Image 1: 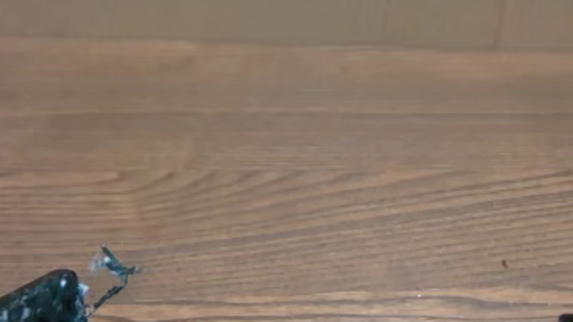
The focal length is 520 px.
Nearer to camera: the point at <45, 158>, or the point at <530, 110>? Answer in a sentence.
I'd say the point at <45, 158>.

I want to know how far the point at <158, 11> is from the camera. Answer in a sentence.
The depth is 59.4 cm.

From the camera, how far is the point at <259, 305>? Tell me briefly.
30.5 cm from the camera.

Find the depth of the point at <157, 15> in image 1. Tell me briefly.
Around 59.5 cm.

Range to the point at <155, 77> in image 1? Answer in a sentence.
It's roughly 53.0 cm from the lens.

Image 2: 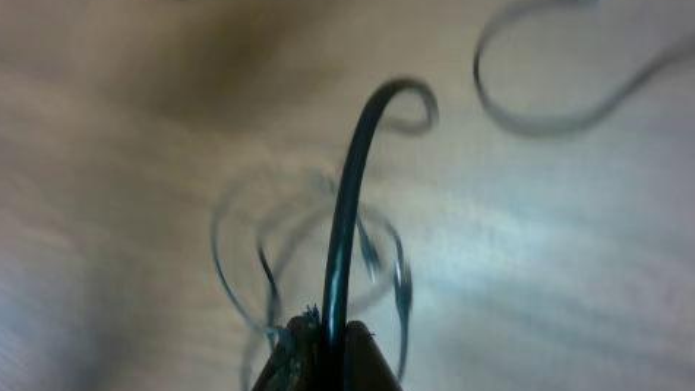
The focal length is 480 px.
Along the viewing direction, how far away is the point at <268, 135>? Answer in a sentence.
It's 49.2 cm away.

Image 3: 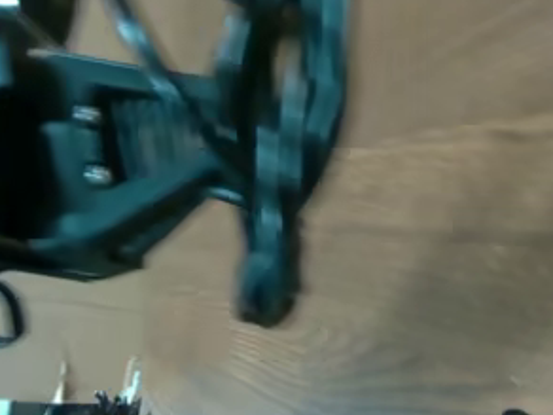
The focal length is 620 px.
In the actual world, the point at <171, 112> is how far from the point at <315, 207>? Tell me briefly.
About 38.4 cm.

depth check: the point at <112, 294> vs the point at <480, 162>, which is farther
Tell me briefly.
The point at <112, 294>, by depth.

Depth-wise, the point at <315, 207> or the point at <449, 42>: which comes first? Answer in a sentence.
The point at <449, 42> is closer to the camera.

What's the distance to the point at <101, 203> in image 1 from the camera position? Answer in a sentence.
I'd say 37.4 cm.

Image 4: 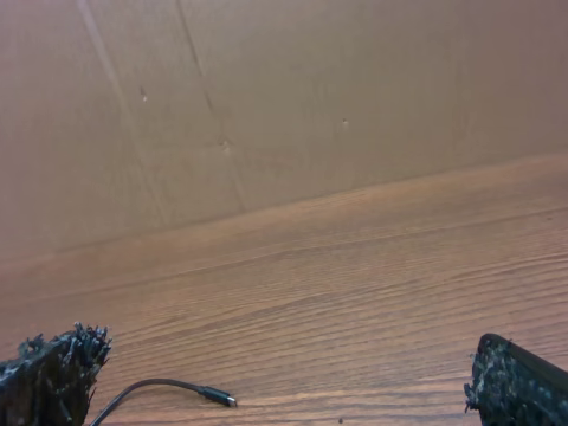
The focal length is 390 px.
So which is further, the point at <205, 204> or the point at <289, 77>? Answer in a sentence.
The point at <205, 204> is more distant.

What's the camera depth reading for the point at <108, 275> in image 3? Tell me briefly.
Looks like 23.8 cm.

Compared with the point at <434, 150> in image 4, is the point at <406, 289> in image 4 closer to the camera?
yes

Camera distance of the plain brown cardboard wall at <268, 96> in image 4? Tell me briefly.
57.7 cm.

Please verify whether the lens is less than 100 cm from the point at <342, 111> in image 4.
yes

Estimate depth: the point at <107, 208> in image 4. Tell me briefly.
Close to 68.6 cm.

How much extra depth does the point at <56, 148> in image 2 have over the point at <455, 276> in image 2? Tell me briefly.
13.9 cm, approximately.

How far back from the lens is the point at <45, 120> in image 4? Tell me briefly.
Maybe 62.6 cm.

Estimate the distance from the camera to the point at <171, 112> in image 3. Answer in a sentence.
The camera is 21.1 cm from the point at <171, 112> in image 3.

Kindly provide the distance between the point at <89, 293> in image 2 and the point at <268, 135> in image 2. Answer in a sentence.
The distance is about 25.9 cm.

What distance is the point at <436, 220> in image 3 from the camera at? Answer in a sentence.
The point at <436, 220> in image 3 sits about 43.5 cm away.

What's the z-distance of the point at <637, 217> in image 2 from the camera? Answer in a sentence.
I'd say 39.5 cm.

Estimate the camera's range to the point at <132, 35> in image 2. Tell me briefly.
56.4 cm, roughly.

